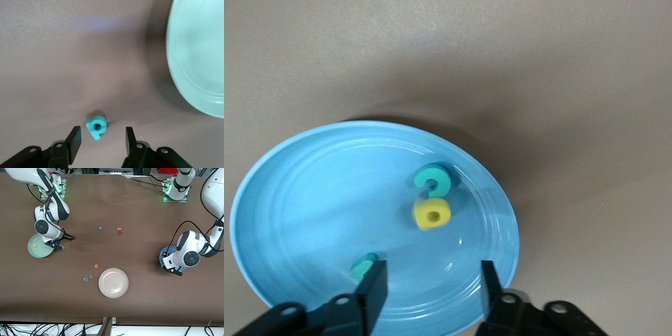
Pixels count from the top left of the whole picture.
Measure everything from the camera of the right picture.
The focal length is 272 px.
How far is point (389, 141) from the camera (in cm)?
17.0
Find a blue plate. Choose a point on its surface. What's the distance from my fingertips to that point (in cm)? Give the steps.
Where the fingertips would meet: at (432, 273), depth ≈ 16.4 cm
Blue plate: at (308, 209), depth ≈ 19.2 cm
Ahead = object depth - fingertip depth = 19.2 - 16.4 = 2.8 cm
Right of the fingertips ≈ -9.1 cm
Down from the fingertips ≈ -3.5 cm
Straight-line distance = √(ahead² + right² + down²) = √(2.8² + (-9.1)² + (-3.5)²) = 10.1 cm
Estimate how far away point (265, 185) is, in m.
0.174
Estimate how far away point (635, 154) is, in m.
0.199
